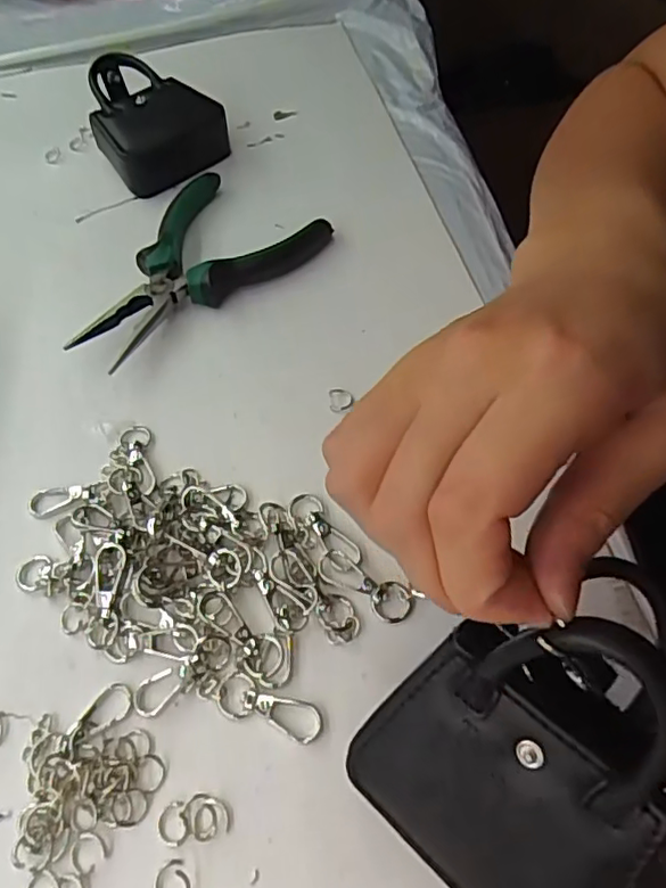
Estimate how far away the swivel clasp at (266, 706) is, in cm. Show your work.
Edges: (217, 688), (321, 733)
True size across the view ≈ 4.1 cm
Size in the image = √((321 − 217)² + (733 − 688)²) = 113 px
Focal length ≈ 650 px
Depth = focal length × true size / size in the image = 650 × 4.1 / 113 = 23.6 cm
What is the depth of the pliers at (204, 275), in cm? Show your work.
Edges: (65, 347), (331, 227)
True size across the view ≈ 16.4 cm
Size in the image = √((331 − 65)² + (347 − 227)²) = 292 px
Depth = focal length × true size / size in the image = 650 × 16.4 / 292 = 36.5 cm
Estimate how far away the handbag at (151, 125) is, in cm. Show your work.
Edges: (140, 59), (140, 198)
True size across the view ≈ 9.4 cm
Size in the image = 198 − 59 = 139 px
Depth = focal length × true size / size in the image = 650 × 9.4 / 139 = 44.0 cm
